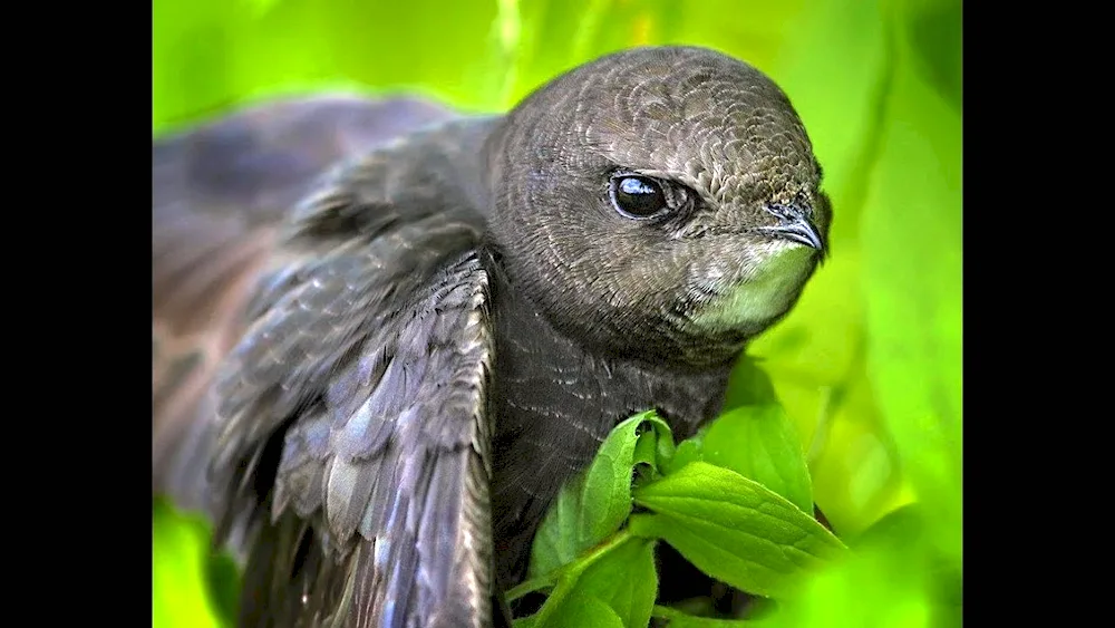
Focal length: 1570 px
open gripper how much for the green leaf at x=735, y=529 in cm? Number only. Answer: 1.1
